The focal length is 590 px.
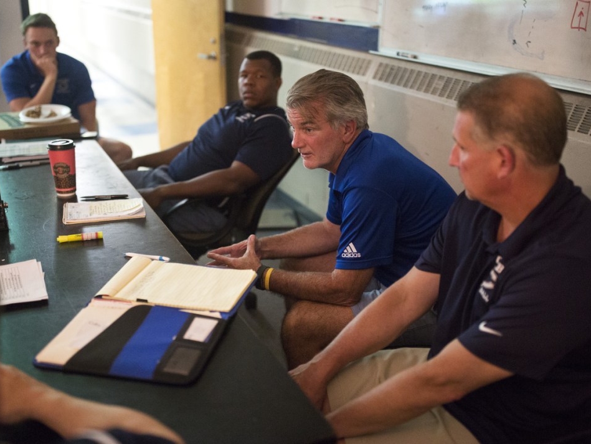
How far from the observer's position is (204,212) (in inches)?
110

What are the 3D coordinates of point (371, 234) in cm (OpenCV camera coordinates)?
(23, 4, 178)

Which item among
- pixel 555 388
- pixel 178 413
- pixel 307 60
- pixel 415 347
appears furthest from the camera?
pixel 307 60

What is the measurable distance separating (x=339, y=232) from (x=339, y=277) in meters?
0.39

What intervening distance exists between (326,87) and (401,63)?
113 centimetres

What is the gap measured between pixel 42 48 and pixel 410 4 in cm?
228

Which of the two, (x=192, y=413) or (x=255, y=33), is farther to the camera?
(x=255, y=33)

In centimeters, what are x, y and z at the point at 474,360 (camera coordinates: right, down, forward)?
(34, 26, 112)

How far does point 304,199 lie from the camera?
13.6 ft

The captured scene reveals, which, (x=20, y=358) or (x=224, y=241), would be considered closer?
(x=20, y=358)

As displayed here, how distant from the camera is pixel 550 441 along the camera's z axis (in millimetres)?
1206

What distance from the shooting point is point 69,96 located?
3.84 meters

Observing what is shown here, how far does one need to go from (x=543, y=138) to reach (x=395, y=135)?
1849 mm

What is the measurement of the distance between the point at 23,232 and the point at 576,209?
153cm

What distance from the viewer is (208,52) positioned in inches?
176

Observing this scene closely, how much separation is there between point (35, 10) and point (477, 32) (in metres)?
13.3

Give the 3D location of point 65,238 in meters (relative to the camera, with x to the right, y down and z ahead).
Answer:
(-0.68, 0.05, 1.72)

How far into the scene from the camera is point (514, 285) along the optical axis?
44.6 inches

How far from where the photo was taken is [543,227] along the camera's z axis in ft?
3.82

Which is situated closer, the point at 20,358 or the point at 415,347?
the point at 20,358

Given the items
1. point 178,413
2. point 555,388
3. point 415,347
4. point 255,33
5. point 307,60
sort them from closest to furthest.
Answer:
point 178,413 < point 555,388 < point 415,347 < point 307,60 < point 255,33

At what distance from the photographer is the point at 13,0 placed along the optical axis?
15.3 feet

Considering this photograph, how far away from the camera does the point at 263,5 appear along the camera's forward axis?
13.9ft
